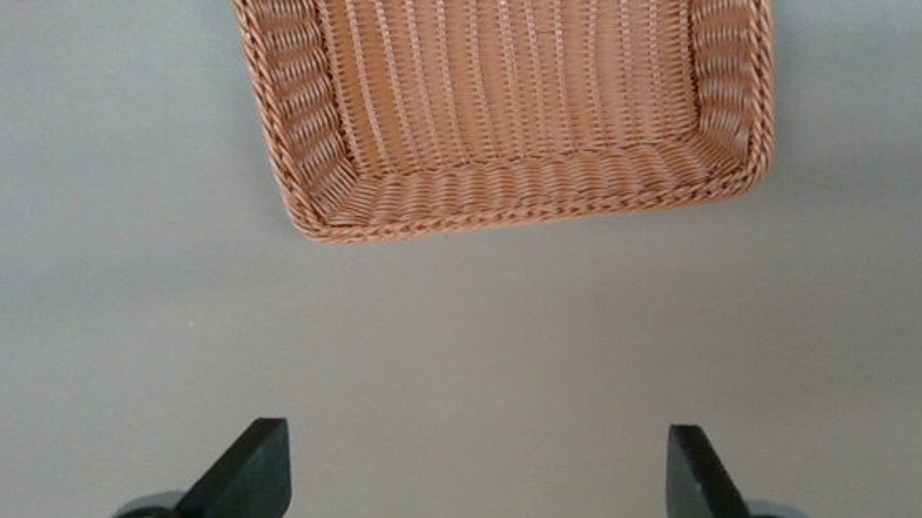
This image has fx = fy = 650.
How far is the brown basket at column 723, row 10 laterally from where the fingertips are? Around 150 mm right.
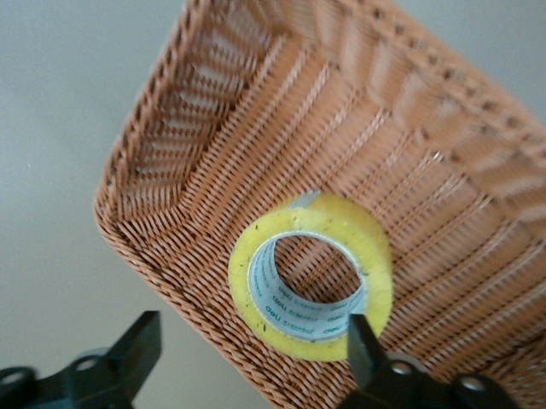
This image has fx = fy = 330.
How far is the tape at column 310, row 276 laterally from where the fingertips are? Around 40 mm right.
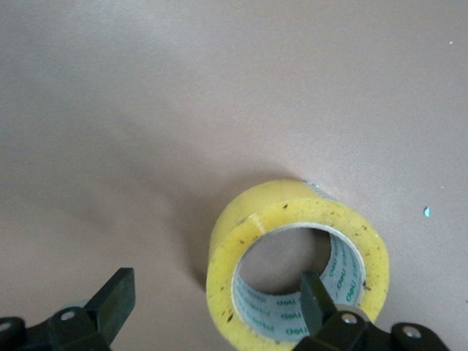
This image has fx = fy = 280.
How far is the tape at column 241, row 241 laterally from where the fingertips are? Around 13 mm right.
